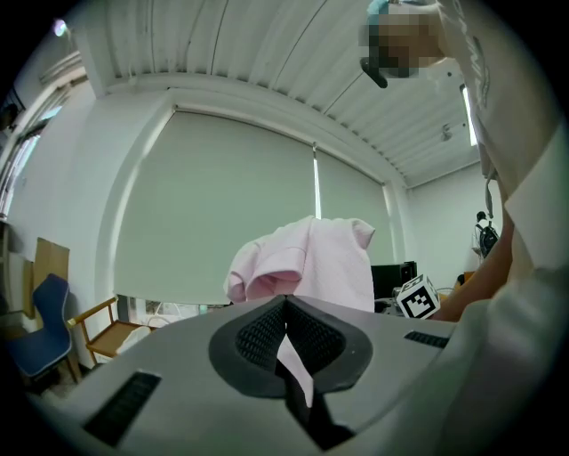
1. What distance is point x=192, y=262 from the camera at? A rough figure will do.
86cm
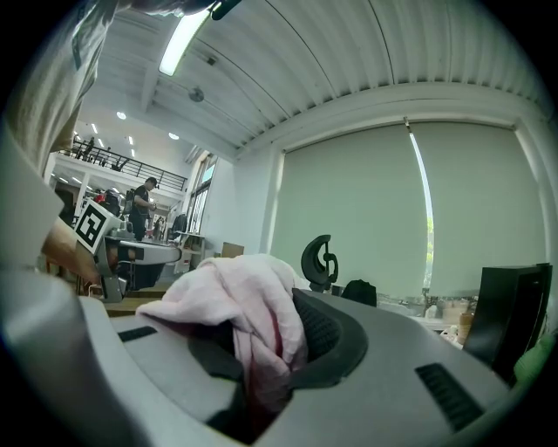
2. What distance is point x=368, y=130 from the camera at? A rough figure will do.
125cm
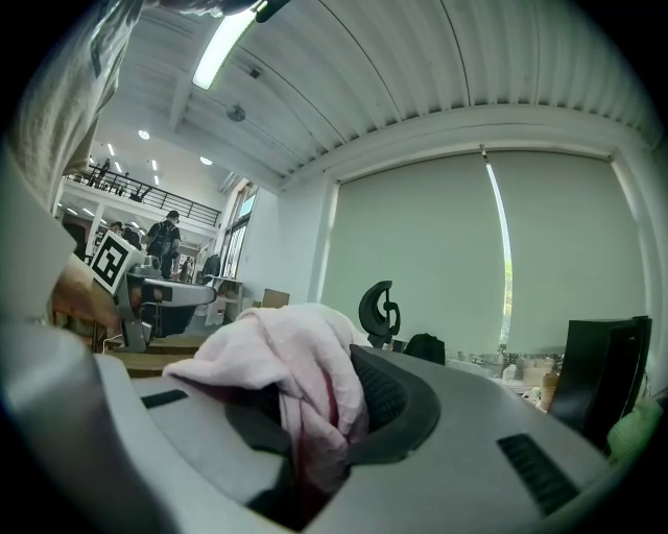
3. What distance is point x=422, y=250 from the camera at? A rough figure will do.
130cm
